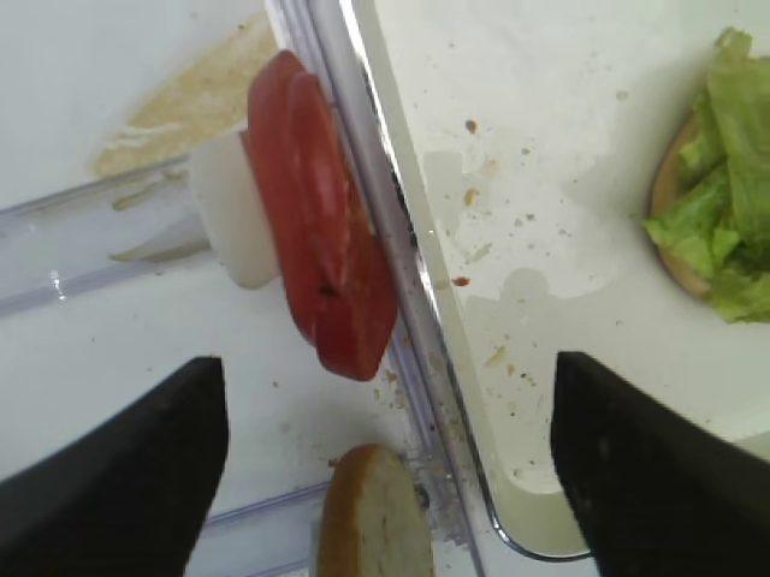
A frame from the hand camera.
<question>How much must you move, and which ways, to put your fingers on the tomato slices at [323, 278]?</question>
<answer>Travel 2 centimetres left, 1 centimetre up and 3 centimetres forward.</answer>
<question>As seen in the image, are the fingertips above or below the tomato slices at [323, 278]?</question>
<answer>The fingertips appear below the tomato slices at [323, 278] in the image.</answer>
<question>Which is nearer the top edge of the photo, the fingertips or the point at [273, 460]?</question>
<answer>The fingertips are nearer the top of the photo than the point at [273, 460].</answer>
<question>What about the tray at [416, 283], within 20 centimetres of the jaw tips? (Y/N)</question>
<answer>Y.</answer>
